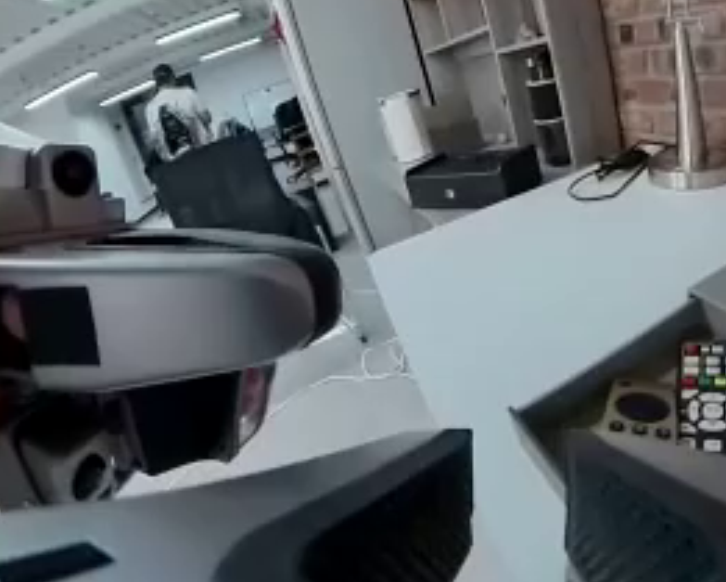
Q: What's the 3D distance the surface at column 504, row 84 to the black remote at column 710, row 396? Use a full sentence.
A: The vector from the surface at column 504, row 84 to the black remote at column 710, row 396 has a length of 915 millimetres.
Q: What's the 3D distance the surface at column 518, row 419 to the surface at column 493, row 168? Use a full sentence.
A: The vector from the surface at column 518, row 419 to the surface at column 493, row 168 has a length of 551 millimetres.
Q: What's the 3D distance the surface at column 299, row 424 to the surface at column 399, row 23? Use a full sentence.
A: The vector from the surface at column 299, row 424 to the surface at column 399, row 23 has a length of 1742 millimetres.
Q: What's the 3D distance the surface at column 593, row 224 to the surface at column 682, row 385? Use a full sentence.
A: The vector from the surface at column 593, row 224 to the surface at column 682, row 385 has a length of 333 millimetres.
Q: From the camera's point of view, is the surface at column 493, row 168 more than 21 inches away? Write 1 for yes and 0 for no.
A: 1
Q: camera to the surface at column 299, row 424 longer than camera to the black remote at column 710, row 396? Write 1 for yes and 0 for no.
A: 1
